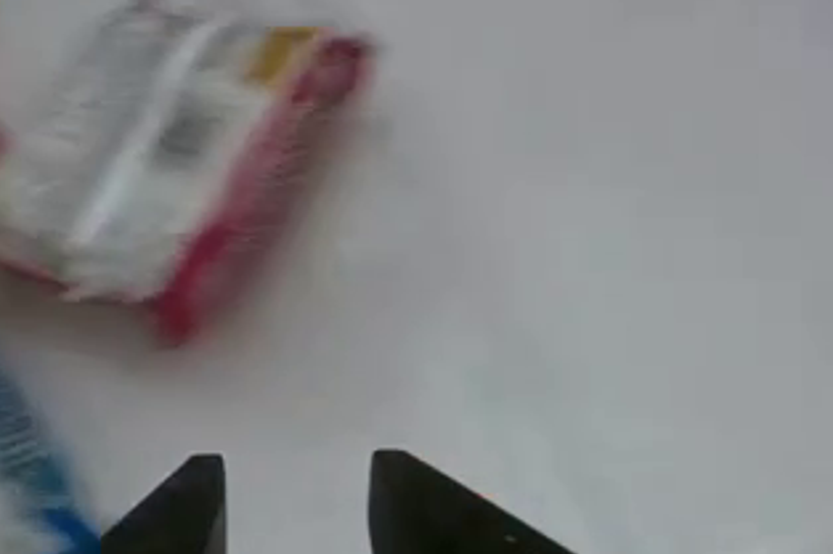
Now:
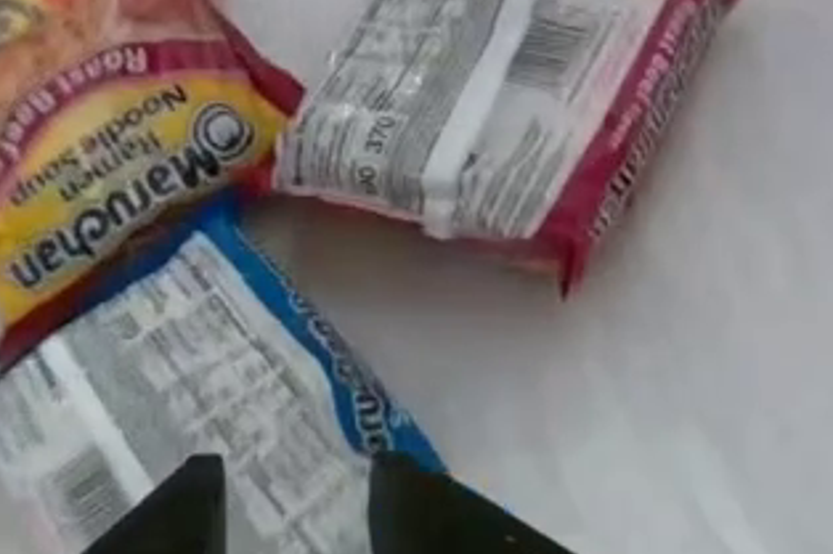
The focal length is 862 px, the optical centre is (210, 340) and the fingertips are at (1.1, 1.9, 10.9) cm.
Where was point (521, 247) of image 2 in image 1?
[148, 310]
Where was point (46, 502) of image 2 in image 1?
out of view
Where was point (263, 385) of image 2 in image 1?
out of view
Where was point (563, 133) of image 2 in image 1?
[185, 211]
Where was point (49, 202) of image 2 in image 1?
out of view
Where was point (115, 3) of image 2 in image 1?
out of view
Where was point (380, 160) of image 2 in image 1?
[40, 226]
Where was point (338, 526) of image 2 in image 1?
out of view
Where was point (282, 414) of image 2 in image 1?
out of view
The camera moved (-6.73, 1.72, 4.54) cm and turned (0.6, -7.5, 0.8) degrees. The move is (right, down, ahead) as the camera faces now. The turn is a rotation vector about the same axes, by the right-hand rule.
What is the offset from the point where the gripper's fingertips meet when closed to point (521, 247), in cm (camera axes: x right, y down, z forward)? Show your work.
Same point in image 1: (148, 310)
Lens distortion: small
Without the rotation = (148, 310) rotated by (-0.6, 7.5, -0.8) degrees = (261, 319)
Shift in x = 261 - 521 = -260 px
Pixels from centre = 261 - 210 = 51 px
Depth = (focal length * move right - pixels from centre * move ahead) / shift = (862 * (-6.73) - 51 * 4.54) / (-260) = (-5801.26 - 231.54) / (-260) = -6032.8 / (-260) = 23.2 cm
Right of the camera = (x - centre x) * depth / focal length = (521 - 210) * 23.2 / 862 = 8.4 cm
Down from the camera = (y - centre y) * depth / focal length = (247 - 340) * 23.2 / 862 = -2.5 cm
Offset = (right, down, depth) - fingertips = (8.4, -2.5, 23.2) - (1.1, 1.9, 10.9) = (7.3, -4.4, 12.3) cm
If I closed now, would that point be between the fingertips? no
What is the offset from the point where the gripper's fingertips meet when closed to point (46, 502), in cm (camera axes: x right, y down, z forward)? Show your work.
Same point in image 1: out of view, so can't triangulate
Depth ≈ 23.1 cm
Right of the camera = (x - centre x) * depth / focal length = (46 - 210) * 23.1 / 862 = -4.4 cm
Down from the camera = (y - centre y) * depth / focal length = (502 - 340) * 23.1 / 862 = 4.3 cm
Offset = (right, down, depth) - fingertips = (-4.4, 4.3, 23.1) - (1.1, 1.9, 10.9) = (-5.5, 2.4, 12.2) cm
If I closed now, would that point be between the fingertips? no
